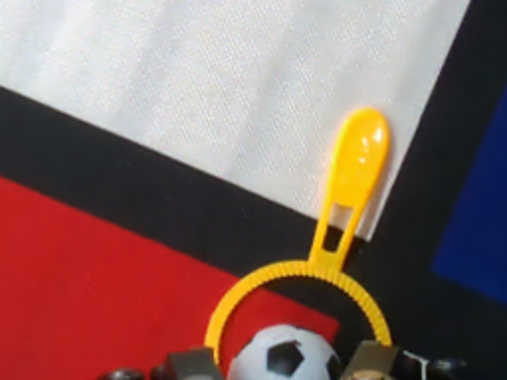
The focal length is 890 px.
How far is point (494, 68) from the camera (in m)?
0.286
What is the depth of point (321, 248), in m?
0.287
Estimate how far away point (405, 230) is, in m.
0.286
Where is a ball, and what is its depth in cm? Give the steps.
Location: (286, 359)
Edges: (234, 358), (337, 358)
Apparent span = 337 − 234 = 103 px
Physical span ≈ 3.0 cm
Distance from the camera = focal length × physical span ÷ apparent span = 890 × 3.0 ÷ 103 = 25.9 cm
